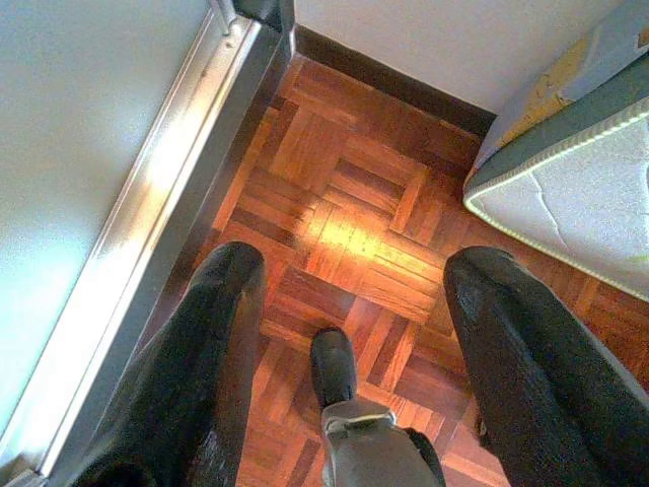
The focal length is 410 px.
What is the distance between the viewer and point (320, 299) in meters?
0.687

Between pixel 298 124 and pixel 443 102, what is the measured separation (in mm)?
240

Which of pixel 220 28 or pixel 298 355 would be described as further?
pixel 298 355

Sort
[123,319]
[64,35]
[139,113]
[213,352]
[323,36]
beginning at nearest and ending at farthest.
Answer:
[213,352]
[64,35]
[139,113]
[123,319]
[323,36]

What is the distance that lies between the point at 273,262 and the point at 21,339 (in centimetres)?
34.7

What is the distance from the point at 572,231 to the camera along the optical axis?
0.513m

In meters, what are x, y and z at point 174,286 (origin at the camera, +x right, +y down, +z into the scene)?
(-0.230, 0.068, 0.621)

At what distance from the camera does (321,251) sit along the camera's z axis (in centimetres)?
69.1

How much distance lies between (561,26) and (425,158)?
31.9 cm

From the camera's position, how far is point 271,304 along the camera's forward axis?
2.242 feet

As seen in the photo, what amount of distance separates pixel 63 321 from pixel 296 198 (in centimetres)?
37.4

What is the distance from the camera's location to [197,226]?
0.614 meters

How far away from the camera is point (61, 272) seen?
19.00 inches

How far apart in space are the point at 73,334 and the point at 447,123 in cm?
64.4

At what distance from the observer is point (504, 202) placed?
543 millimetres

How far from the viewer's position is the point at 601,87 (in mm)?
322

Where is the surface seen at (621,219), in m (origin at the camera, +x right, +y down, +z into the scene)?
(0.292, -0.021, 0.408)

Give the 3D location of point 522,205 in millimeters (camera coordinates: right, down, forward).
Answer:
(243, -45, 513)

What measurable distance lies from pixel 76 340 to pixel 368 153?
1.675 ft

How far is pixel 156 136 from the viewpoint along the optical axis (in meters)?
0.548

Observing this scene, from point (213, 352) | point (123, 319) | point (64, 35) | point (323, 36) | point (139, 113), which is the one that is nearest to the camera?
point (213, 352)

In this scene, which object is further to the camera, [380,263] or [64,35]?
[380,263]

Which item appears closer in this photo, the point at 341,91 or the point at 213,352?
the point at 213,352
